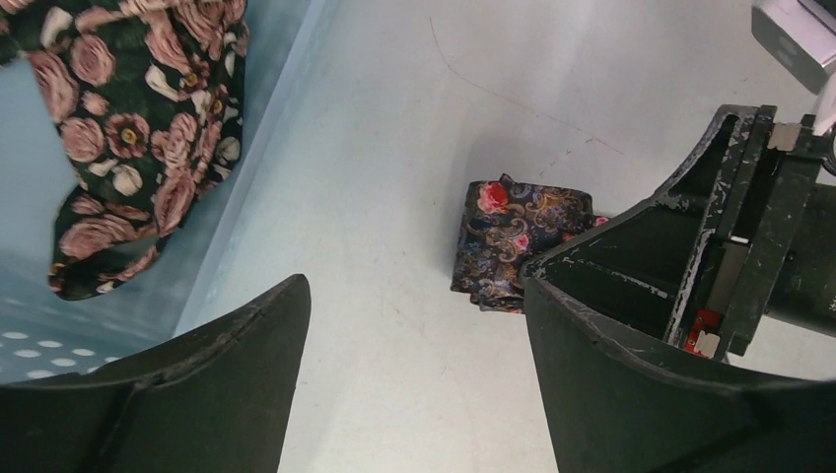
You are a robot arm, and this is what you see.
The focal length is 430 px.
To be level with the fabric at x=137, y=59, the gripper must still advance 12.9 cm.
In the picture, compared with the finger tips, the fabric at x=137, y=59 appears higher.
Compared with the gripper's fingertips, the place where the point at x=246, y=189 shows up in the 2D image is higher.
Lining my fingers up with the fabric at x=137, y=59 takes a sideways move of 14.4 cm to the left.
